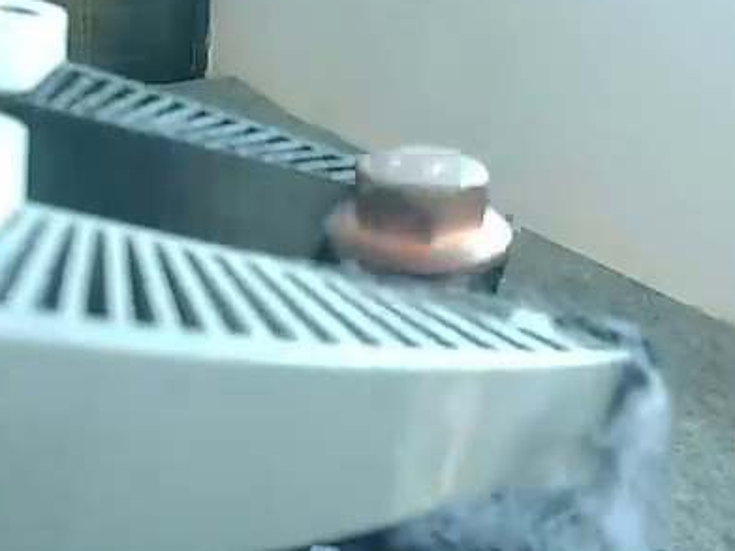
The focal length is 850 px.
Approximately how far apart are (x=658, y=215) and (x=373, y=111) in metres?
0.251

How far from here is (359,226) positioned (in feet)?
0.318

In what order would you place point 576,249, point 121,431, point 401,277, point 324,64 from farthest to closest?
point 324,64 → point 576,249 → point 401,277 → point 121,431

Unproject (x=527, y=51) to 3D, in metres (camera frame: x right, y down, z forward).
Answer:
(0.105, -0.148, 0.551)

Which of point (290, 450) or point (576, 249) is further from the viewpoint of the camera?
point (576, 249)

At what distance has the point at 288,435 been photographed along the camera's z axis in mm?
62

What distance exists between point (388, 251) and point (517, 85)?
0.495 m

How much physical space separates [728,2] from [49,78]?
0.434 m

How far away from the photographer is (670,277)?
517 millimetres

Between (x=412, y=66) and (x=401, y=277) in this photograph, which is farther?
(x=412, y=66)

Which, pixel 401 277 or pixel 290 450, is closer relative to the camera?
pixel 290 450

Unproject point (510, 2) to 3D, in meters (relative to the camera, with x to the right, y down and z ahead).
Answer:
(0.094, -0.179, 0.550)

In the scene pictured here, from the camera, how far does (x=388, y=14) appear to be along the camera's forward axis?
0.629m

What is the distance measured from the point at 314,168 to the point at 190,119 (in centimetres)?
1.7

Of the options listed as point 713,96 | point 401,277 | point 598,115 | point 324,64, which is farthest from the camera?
point 324,64

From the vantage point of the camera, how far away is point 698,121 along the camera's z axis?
47.9cm

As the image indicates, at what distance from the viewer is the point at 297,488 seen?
6.3cm

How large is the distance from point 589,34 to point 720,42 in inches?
3.34

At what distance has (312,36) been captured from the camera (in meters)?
0.692

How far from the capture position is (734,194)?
47.5cm

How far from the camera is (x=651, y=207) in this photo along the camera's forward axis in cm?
51.4

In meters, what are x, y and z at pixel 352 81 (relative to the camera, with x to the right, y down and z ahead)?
(-0.012, -0.153, 0.673)

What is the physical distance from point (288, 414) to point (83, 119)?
0.169 ft
